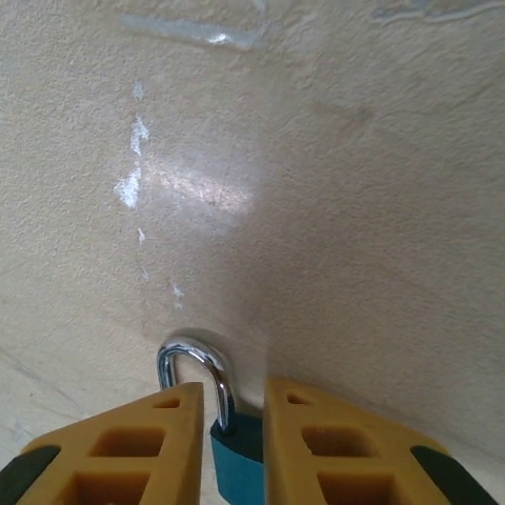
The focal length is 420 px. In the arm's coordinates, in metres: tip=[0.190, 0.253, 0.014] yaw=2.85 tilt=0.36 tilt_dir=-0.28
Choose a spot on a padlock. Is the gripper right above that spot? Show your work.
Padlock: at (239, 463)
Where the gripper would land: (243, 382)
Error right in the picture ≈ 0.002 m
Error up in the picture ≈ -0.016 m
Picture right, in the arm's axes = (cos(yaw), sin(yaw)) = (cos(2.85), sin(2.85)) = (-0.958, 0.287)
Picture up, in the arm's axes = (-sin(yaw), cos(yaw)) = (-0.287, -0.958)
Move = error right × picture right + error up × picture up = 0.002 × (-0.958, 0.287) + (-0.016) × (-0.287, -0.958) = (0.003, 0.016) m
Goal = tip + move = (0.190, 0.253) + (0.003, 0.016) = (0.193, 0.269) m
Distance to move = √(0.003² + 0.016²) = 0.016 m
Lined up (within 0.02 m)? 0.016 < 0.02, so yes
